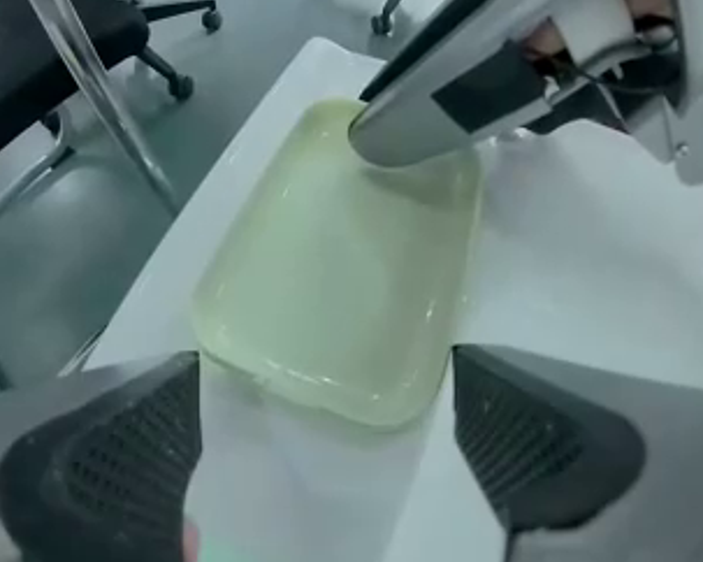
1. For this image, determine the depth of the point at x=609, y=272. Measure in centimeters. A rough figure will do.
15 cm
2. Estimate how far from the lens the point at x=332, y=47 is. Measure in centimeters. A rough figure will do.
17 cm
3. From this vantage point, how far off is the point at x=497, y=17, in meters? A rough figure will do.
0.07 m
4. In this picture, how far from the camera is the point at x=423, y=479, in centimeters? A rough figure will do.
12 cm
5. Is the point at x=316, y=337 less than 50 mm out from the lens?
Nope
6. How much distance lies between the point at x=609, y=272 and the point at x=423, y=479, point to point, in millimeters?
117 mm
